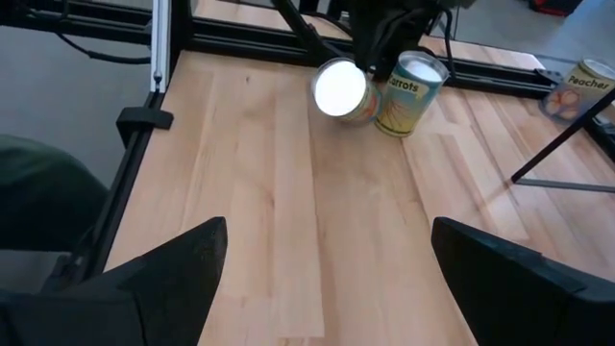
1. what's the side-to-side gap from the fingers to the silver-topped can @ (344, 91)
3.4 centimeters right
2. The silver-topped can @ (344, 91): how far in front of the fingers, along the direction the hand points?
28.5 centimeters
